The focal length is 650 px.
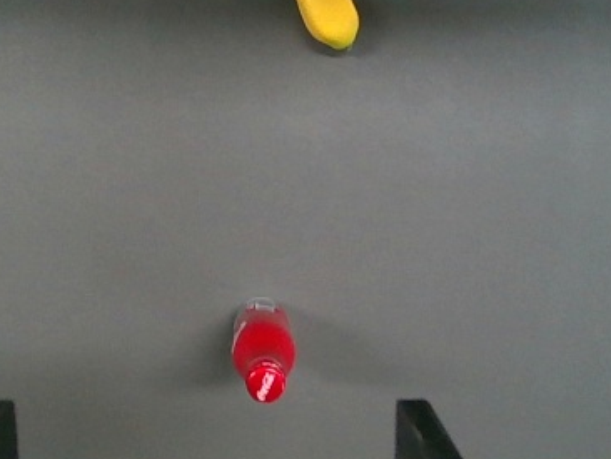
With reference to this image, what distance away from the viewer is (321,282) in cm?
64.0

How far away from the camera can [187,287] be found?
626mm

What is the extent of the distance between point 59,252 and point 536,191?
0.472 metres

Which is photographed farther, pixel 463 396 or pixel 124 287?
pixel 463 396

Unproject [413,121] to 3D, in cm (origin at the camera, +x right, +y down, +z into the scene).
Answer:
(10.4, -10.7, 63.6)

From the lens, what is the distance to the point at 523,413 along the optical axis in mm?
671

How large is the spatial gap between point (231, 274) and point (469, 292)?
0.235 m

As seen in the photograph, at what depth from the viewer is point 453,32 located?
63.4cm

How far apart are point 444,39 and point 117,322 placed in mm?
423

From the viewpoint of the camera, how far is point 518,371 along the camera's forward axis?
66.7 centimetres

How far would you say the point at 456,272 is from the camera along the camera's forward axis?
25.70 inches

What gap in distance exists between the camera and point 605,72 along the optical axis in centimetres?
65.3

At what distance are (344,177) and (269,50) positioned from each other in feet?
0.471

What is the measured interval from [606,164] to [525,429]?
0.275m

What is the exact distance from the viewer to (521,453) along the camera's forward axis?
2.212 feet

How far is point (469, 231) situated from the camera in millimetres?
651

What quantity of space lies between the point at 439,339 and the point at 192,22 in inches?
15.51

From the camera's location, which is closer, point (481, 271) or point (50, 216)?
point (50, 216)

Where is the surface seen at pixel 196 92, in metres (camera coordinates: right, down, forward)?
(-0.106, -0.133, 0.612)

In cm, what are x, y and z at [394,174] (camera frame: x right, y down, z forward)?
(8.6, -5.5, 63.9)
